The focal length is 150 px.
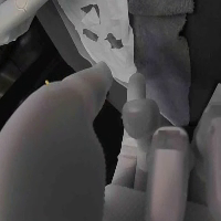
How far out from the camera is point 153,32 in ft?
0.432

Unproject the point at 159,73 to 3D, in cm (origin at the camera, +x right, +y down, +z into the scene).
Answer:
(5.7, -3.5, 16.7)

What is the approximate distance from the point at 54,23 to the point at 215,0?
1.481ft

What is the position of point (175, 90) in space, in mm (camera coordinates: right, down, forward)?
(74, -19, 162)

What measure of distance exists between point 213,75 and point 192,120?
0.245ft

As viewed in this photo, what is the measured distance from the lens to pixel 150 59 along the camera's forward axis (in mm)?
162

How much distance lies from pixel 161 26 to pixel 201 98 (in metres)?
0.072

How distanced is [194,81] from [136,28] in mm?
73

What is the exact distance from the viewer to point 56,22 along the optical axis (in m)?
0.391

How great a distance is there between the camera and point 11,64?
3.183ft

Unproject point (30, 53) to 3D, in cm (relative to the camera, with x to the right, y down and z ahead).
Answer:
(-61.3, -35.8, 101.7)

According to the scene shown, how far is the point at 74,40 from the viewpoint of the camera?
35.9cm

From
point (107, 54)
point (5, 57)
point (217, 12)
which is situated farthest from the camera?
point (5, 57)

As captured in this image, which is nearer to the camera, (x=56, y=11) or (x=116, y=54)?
(x=116, y=54)

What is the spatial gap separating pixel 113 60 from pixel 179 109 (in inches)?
4.80

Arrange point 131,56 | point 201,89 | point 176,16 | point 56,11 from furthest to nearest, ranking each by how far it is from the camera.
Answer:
point 56,11, point 131,56, point 201,89, point 176,16

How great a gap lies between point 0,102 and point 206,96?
1.381 m

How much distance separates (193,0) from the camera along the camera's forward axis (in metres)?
0.084

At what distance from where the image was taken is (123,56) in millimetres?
208

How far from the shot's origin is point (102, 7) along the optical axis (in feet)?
0.547

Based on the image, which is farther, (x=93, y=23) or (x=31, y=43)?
(x=31, y=43)

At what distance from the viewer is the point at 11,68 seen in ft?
3.226
